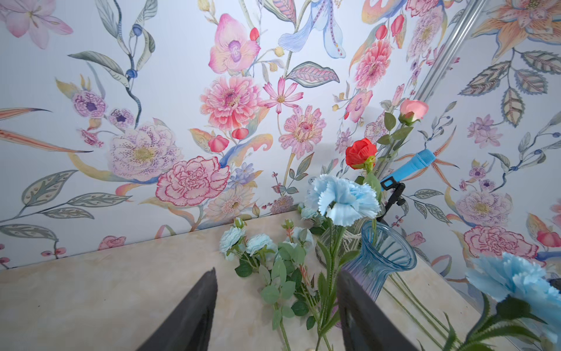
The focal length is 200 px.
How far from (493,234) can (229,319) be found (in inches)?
31.19

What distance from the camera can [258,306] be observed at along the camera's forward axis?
1.382ft

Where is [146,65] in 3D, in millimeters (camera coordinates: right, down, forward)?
(-203, -151, 302)

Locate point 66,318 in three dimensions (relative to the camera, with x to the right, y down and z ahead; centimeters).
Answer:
(-35.1, 22.8, 32.5)

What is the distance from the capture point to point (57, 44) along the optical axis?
0.25 m

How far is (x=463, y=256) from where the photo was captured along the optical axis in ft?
2.17

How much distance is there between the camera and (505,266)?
16.0 centimetres

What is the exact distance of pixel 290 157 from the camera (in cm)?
56.5

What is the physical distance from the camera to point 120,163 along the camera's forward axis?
0.36 m

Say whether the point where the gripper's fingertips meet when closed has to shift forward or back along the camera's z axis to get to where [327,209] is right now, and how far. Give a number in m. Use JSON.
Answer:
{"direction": "forward", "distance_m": 0.091}

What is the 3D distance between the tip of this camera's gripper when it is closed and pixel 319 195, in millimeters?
103

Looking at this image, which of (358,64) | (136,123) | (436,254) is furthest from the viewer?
(436,254)

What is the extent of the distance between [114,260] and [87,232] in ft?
0.25

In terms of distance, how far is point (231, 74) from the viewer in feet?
1.21

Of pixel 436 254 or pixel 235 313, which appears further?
pixel 436 254

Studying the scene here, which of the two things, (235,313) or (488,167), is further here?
(488,167)

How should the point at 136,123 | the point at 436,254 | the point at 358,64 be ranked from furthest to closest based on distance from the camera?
1. the point at 436,254
2. the point at 358,64
3. the point at 136,123

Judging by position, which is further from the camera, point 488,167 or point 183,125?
point 488,167

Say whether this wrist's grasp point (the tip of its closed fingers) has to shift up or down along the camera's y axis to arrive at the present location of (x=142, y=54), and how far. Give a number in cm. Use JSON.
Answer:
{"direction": "up", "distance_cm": 21.4}

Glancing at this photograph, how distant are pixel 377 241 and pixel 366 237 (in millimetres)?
55

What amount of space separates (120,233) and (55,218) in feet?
0.35

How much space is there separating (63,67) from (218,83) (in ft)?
0.68

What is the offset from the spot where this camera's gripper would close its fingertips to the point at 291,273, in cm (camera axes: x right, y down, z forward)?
(3.3, 18.6, 38.8)

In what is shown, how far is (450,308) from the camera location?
1.829 ft

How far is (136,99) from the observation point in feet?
1.04

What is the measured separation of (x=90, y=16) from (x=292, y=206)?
2.028ft

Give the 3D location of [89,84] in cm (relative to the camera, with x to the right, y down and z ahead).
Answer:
(-27.1, -11.7, 28.2)
